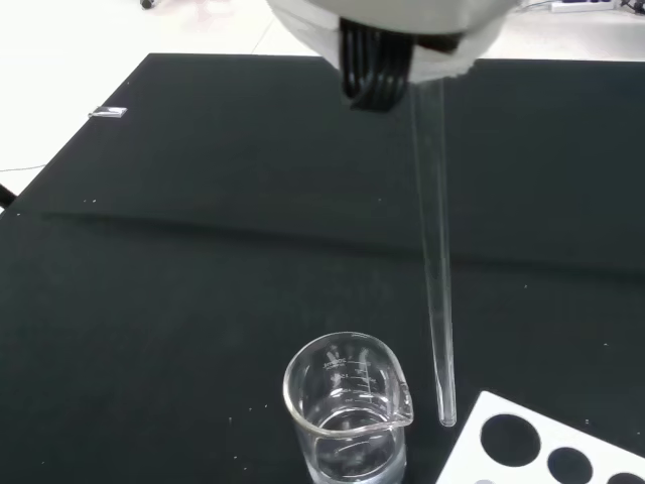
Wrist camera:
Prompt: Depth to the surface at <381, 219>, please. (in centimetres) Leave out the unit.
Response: 58.4

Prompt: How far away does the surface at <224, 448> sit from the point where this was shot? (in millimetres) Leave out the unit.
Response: 437

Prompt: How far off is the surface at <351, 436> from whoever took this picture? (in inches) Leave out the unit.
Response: 12.7

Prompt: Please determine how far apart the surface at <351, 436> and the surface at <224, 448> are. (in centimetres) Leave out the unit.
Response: 14.9

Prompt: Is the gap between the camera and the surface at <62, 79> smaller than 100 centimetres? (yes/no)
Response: no

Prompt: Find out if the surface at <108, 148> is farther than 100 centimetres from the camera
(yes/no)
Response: no

